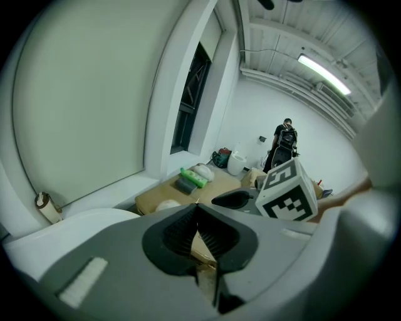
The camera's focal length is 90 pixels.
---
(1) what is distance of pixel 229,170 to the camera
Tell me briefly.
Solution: Roughly 226.6 centimetres.
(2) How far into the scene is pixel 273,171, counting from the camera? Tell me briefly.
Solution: Roughly 13.4 centimetres from the viewpoint.
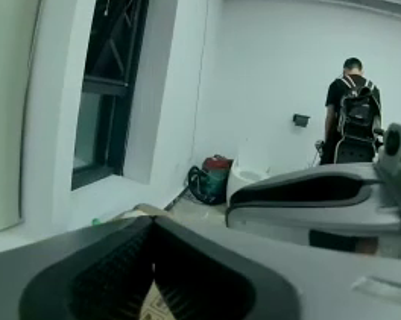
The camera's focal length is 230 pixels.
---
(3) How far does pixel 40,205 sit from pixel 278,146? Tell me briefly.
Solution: Approximately 249.8 centimetres.
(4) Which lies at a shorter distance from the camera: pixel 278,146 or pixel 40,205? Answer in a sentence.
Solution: I'd say pixel 40,205.
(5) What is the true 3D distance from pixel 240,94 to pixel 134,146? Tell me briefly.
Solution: Looks like 159.2 centimetres.
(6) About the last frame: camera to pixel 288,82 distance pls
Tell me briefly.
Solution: Somewhere near 253.6 centimetres.
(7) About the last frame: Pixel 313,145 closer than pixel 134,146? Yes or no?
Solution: no
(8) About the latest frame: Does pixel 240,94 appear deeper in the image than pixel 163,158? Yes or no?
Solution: yes
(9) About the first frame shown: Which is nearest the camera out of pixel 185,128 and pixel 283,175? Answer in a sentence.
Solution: Pixel 283,175 is closer.
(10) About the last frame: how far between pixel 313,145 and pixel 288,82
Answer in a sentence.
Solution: I get 78.0 centimetres.
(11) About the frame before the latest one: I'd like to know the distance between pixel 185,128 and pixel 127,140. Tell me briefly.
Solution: Straight line: 97.3 centimetres.
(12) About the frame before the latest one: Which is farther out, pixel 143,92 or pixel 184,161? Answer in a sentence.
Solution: Pixel 184,161 is more distant.
